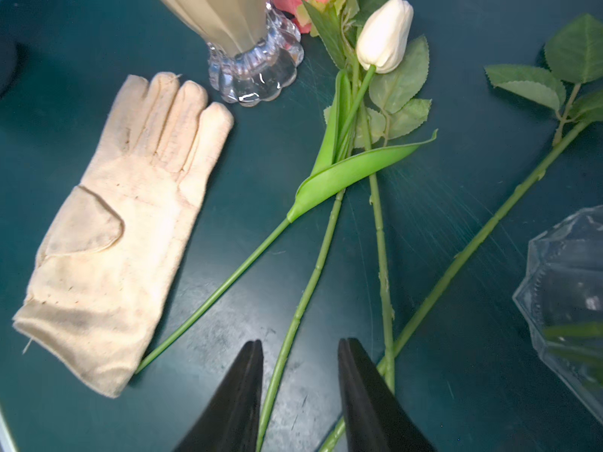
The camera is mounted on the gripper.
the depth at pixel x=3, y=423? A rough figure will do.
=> Pixel x=3, y=423 sits 22 centimetres from the camera.
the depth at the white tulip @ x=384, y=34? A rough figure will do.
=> The white tulip @ x=384, y=34 sits 18 centimetres from the camera.
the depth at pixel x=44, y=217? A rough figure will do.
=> Pixel x=44, y=217 sits 25 centimetres from the camera.
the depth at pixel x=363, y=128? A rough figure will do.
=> Pixel x=363, y=128 sits 19 centimetres from the camera.
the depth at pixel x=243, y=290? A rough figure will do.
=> Pixel x=243, y=290 sits 20 centimetres from the camera.
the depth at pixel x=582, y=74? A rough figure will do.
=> Pixel x=582, y=74 sits 18 centimetres from the camera.
